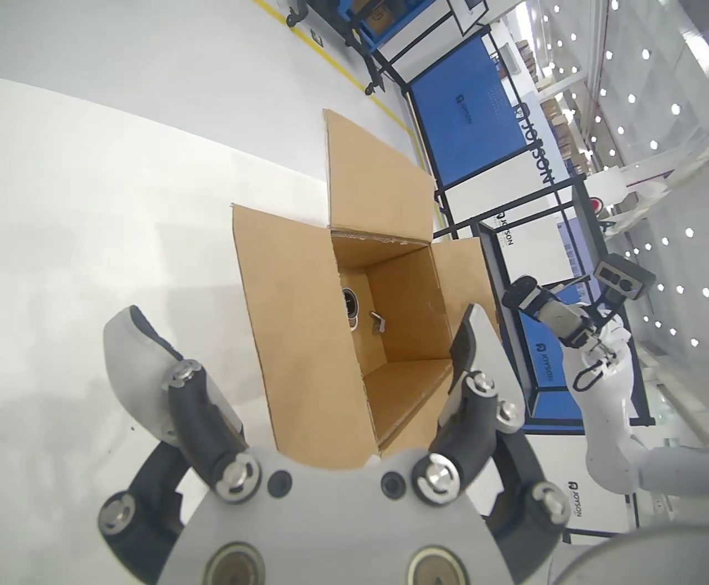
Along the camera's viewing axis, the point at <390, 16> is 8 feet out.
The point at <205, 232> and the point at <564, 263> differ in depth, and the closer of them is the point at <205, 232>.
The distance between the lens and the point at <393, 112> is 9 feet.
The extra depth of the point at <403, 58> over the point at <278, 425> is 9 feet.
